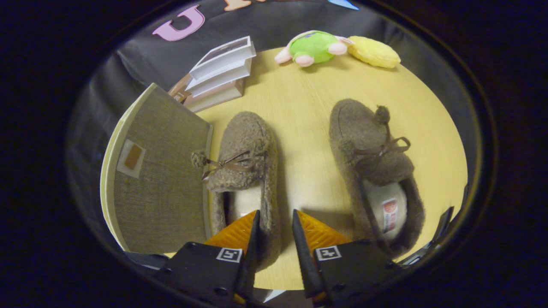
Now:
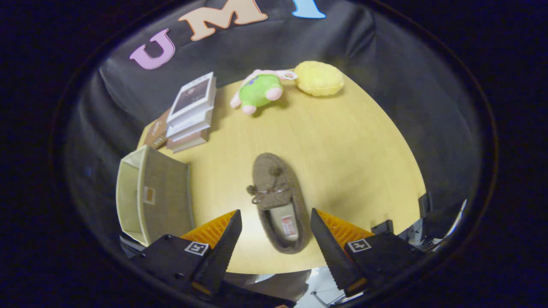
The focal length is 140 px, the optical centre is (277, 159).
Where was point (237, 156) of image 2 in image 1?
[290, 112]
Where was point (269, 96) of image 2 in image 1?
[333, 49]
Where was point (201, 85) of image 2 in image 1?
[238, 42]
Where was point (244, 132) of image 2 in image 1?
[298, 87]
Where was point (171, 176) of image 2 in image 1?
[181, 132]
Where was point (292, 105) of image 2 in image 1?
[351, 68]
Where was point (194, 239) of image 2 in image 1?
on the gripper
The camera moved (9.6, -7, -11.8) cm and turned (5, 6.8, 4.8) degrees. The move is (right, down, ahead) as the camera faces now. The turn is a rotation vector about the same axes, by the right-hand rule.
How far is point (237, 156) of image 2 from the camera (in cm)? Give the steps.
Same point in image 1: (290, 112)
Lens distortion: too large to triangulate
Depth by eye ≈ 37.3 cm
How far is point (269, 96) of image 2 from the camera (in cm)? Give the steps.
Same point in image 1: (333, 49)
Lens distortion: too large to triangulate
Depth by eye ≈ 34.4 cm
